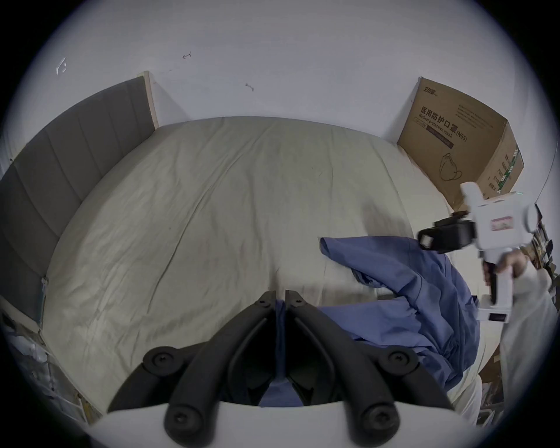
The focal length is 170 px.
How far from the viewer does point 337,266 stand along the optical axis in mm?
260

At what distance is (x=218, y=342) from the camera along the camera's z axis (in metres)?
0.056

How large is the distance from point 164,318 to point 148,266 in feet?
0.325

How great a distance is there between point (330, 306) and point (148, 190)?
481 millimetres

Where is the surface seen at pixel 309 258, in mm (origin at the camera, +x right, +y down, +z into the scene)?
(49, 55, 265)

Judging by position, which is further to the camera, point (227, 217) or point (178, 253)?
point (227, 217)

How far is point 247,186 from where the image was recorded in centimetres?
36.7

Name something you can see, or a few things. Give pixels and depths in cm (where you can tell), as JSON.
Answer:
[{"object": "shirt", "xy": [402, 290], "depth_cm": 21.0}, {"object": "grey padded headboard", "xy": [75, 170]}]

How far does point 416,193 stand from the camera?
1.457ft

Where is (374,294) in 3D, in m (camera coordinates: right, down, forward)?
(0.155, 0.115, 0.230)

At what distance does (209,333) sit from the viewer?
178mm

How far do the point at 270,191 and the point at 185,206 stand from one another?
0.616 ft

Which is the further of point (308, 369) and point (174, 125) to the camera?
point (174, 125)

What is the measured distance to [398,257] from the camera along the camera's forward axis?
27.3 centimetres

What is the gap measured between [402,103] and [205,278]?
3.967 ft

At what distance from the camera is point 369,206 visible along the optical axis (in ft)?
1.192

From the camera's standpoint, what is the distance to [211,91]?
0.631 m

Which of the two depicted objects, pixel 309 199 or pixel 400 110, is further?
pixel 400 110
